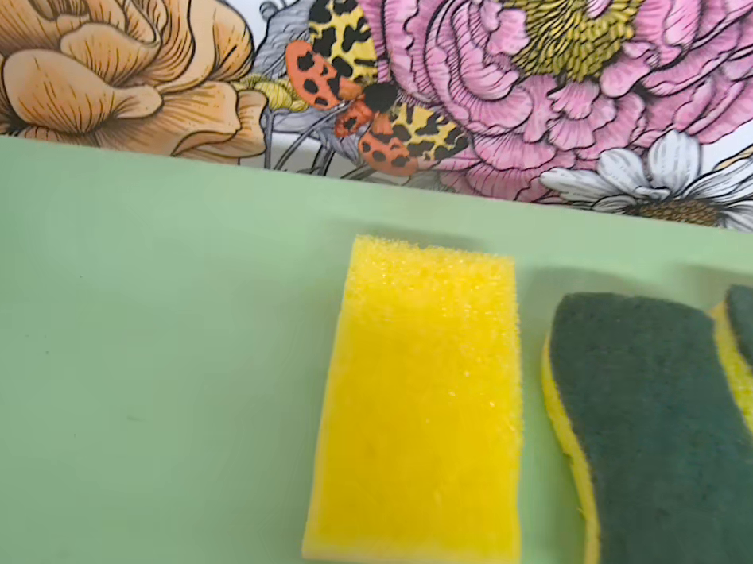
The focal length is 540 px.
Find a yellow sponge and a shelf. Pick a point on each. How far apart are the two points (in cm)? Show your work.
Yellow sponge: pixel (422, 415), depth ~ 17.9 cm
Shelf: pixel (25, 384), depth ~ 18.8 cm
Offset in the image plane ~ 14.0 cm
Depth offset = 18.8 - 17.9 = 0.9 cm
Total distance = sqrt(offset in the image plane**2 + depth offset**2) = sqrt(14.0**2 + 0.9**2) = 14.0 cm
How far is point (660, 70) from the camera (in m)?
0.399
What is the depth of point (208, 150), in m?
0.466
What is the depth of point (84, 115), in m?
0.445
